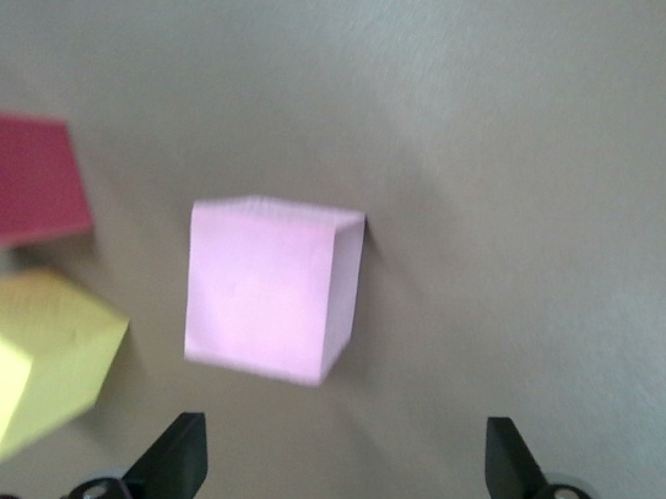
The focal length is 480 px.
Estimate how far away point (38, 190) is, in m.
0.23
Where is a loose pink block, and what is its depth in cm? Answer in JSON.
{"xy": [269, 287], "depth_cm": 18.5}
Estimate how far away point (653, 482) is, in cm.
23.6
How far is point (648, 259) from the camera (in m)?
0.22
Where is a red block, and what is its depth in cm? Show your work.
Position in the image: (30, 182)
Edges: (36, 118), (36, 240)
Apparent size = 240 - 118 = 122 px
Real size ≈ 6.3 cm
Depth = focal length · real size / apparent size = 480 · 6.3 / 122 = 24.8 cm
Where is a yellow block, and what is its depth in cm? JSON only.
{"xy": [36, 361], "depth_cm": 21.2}
